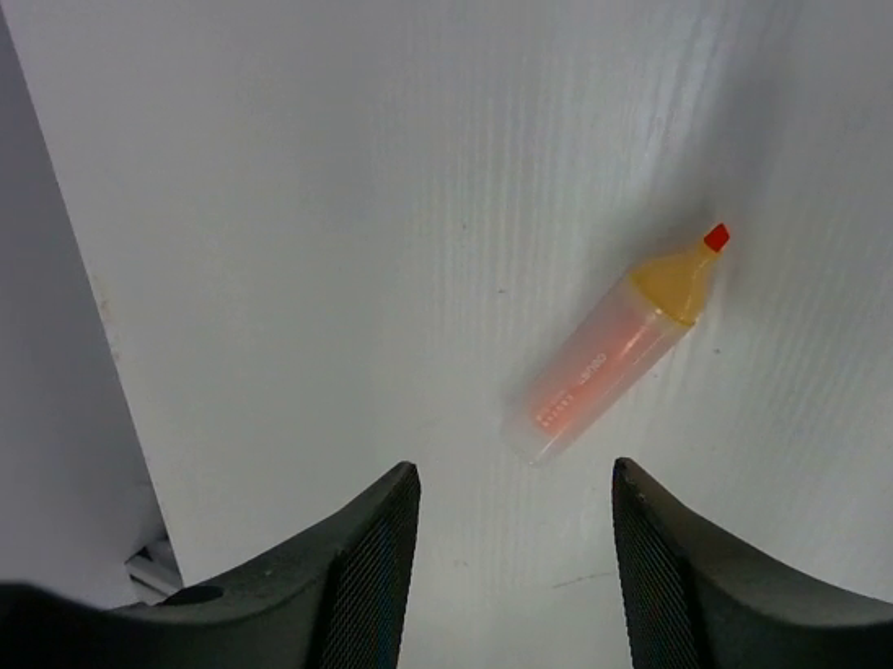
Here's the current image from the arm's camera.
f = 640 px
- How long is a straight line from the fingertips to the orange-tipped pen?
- Looks like 60mm.
